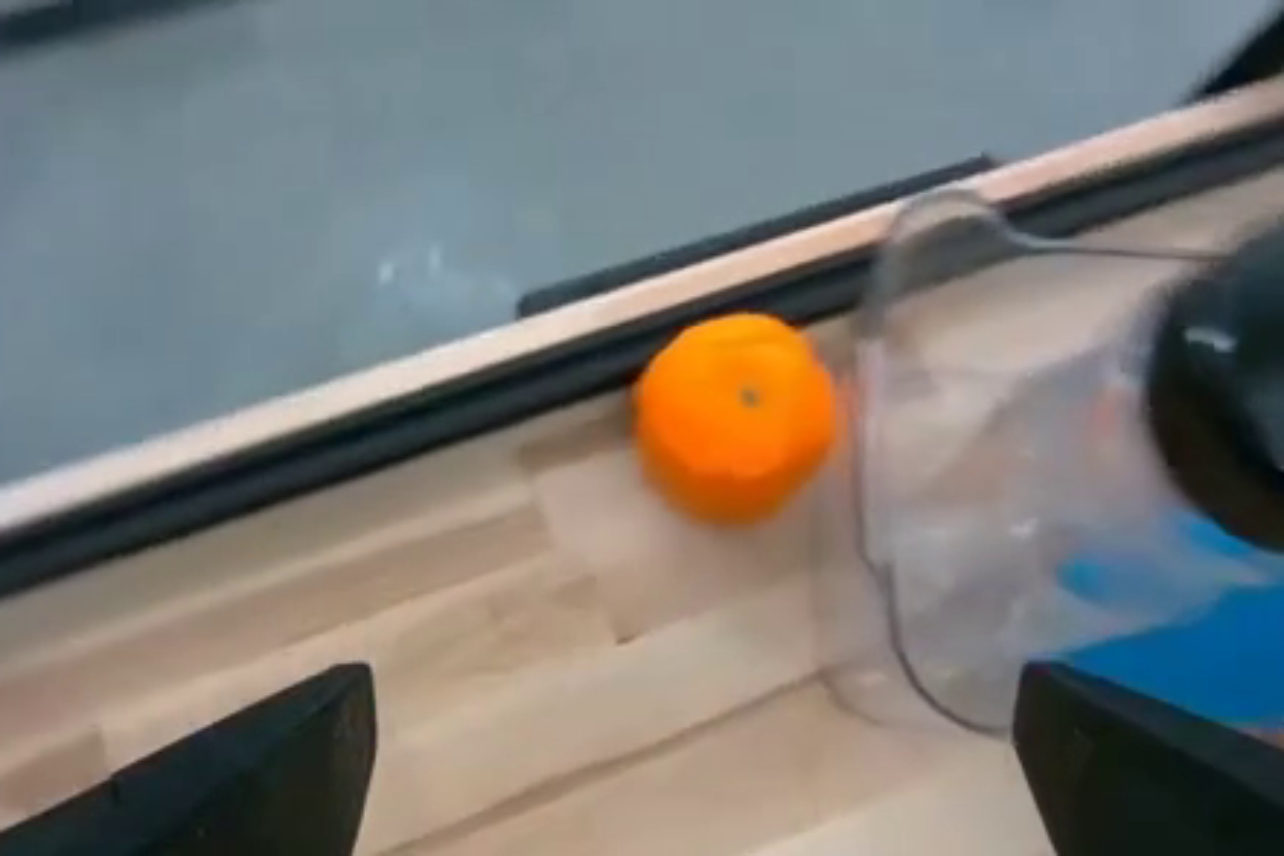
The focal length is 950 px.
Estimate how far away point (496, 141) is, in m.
1.392
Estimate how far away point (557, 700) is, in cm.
35.1
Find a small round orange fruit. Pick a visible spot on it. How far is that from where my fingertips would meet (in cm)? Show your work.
Where the fingertips would meet: pixel (704, 698), depth ≈ 11.0 cm
Small round orange fruit: pixel (738, 423), depth ≈ 32.6 cm
Ahead = object depth − fingertip depth = 32.6 − 11.0 = 21.6 cm
Right of the fingertips ≈ 3.2 cm
Down from the fingertips ≈ -5.7 cm
Straight-line distance = √(ahead² + right² + down²) = √(21.6² + 3.2² + (-5.7)²) = 22.6 cm
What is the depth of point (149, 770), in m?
0.076
